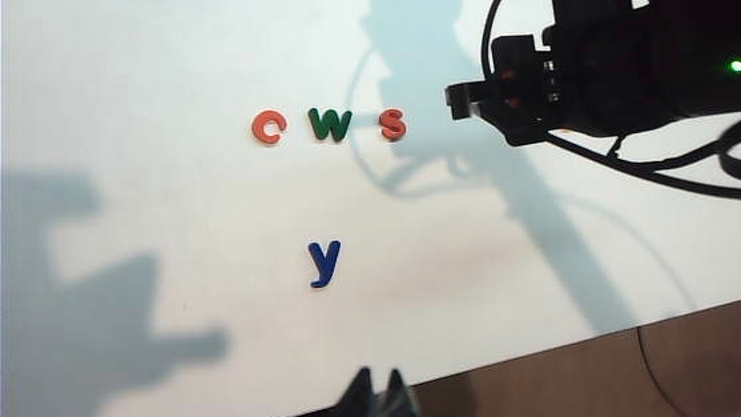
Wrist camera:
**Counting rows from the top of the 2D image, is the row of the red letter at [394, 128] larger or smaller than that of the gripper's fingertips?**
Smaller.

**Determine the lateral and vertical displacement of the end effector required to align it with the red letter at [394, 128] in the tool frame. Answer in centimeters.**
Left 2.8 cm, then down 13.9 cm.

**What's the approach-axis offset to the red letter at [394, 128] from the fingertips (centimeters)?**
36.4 cm.

